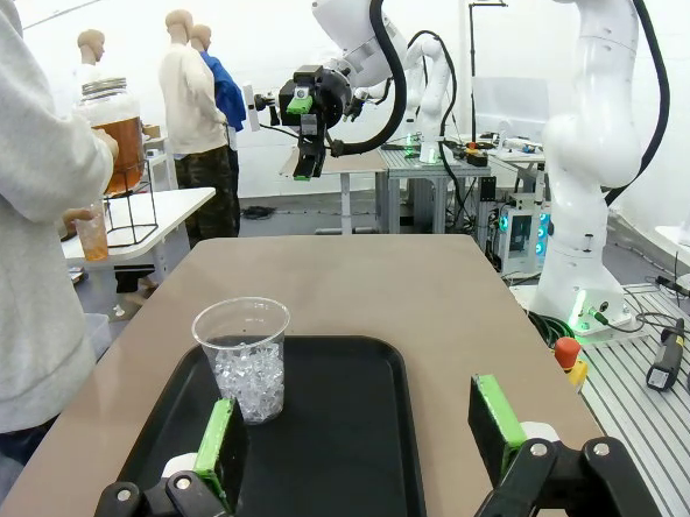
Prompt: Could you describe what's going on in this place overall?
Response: This looks like a robotics lab with white robot arms, workbenches and several mannequins standing in the background. In front, a gripper with green-edged fingers hovers over a brown table that holds a tray and a clear plastic cup of ice-like pieces. On the left, someone in a light grey top stands by a large glass dispenser of amber liquid, with a cup of similar liquid beside it.

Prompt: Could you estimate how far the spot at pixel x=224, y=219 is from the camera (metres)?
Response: 2.32 metres

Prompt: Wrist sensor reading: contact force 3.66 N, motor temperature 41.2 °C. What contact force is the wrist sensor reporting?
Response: The wrist sensor reports a contact force of 3.66 N.

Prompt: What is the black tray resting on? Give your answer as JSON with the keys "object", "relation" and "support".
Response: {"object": "black tray", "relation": "on", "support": "brown tabletop"}

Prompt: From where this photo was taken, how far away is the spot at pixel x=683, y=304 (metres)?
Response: 1.90 metres

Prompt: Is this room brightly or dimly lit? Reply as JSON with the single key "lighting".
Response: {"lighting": "bright"}

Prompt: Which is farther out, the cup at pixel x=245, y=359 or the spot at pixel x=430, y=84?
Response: The spot at pixel x=430, y=84

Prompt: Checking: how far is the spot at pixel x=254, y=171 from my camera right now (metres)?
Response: 3.89 metres

